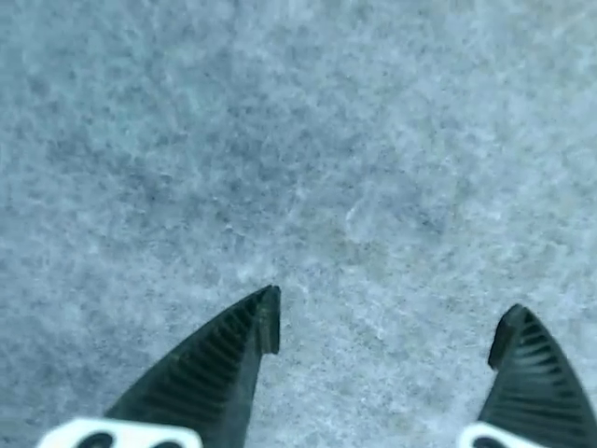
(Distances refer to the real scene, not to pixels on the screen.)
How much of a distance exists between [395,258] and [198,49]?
0.291ft

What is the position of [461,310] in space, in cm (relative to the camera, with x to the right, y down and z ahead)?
(5.2, 2.9, 14.3)

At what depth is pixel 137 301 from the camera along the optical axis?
0.450ft

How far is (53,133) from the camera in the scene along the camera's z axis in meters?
0.128

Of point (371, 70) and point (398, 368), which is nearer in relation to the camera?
point (371, 70)

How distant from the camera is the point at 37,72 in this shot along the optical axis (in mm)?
125

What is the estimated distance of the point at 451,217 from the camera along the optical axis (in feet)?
0.446

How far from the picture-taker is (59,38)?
0.123 meters

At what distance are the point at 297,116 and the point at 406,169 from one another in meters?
0.038

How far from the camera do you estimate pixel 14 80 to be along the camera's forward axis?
125 millimetres

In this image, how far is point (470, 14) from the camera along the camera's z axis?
126 millimetres

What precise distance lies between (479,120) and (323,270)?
2.67 inches

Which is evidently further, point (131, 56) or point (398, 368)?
point (398, 368)

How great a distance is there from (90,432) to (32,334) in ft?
0.278

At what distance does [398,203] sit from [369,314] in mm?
39

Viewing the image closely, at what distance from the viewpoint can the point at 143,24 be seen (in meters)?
0.123

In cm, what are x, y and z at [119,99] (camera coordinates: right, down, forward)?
(-5.7, -3.8, 12.7)

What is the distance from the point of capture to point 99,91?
0.414 ft

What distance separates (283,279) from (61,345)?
0.249 feet

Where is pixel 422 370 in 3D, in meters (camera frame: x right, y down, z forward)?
(0.040, 0.051, 0.148)
